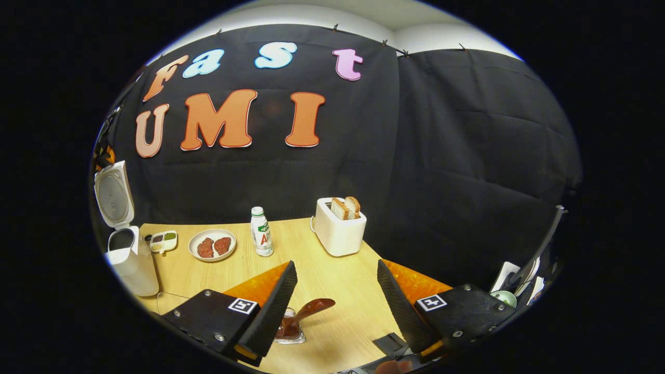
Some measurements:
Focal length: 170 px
the spot at pixel (408, 168) vs the spot at pixel (191, 186), which is further away
Format: JSON
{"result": "spot at pixel (408, 168)"}
I'd like the distance from the camera to the spot at pixel (236, 239). In millimetres, please. Format: JSON
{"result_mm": 545}
From the camera's viewpoint, is the spot at pixel (381, 212) closer in than the spot at pixel (416, 222)? Format: JSON
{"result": false}
Could you check which is nearer to the camera, the spot at pixel (421, 128) or the spot at pixel (368, 282)? Format: JSON
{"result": "spot at pixel (368, 282)"}
Roughly how far is the spot at pixel (408, 168) from the spot at pixel (368, 282) in the actual scene? In millimetres, please. Format: JSON
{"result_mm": 707}
Please determine how far apart the spot at pixel (421, 128) and the spot at pixel (381, 212) are. In millimetres, please. Format: JSON
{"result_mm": 621}
